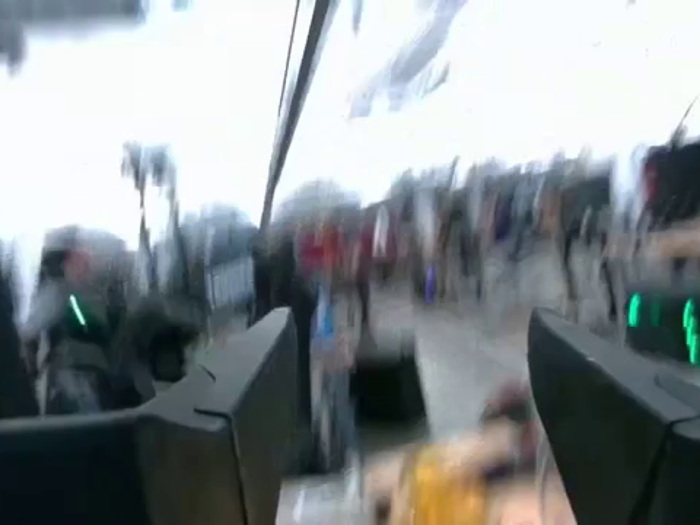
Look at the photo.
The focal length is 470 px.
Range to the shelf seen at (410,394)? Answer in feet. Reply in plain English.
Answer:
The depth is 9.6 feet.
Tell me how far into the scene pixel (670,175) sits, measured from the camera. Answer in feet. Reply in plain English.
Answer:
It's roughly 10.4 feet from the lens.
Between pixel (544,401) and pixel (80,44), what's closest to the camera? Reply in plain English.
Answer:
That's pixel (544,401).
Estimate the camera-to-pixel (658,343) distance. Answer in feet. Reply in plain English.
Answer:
About 9.2 feet.
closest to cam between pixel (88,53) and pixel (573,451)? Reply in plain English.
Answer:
Closer: pixel (573,451)
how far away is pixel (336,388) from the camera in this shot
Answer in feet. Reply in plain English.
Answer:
Estimated at 7.3 feet.
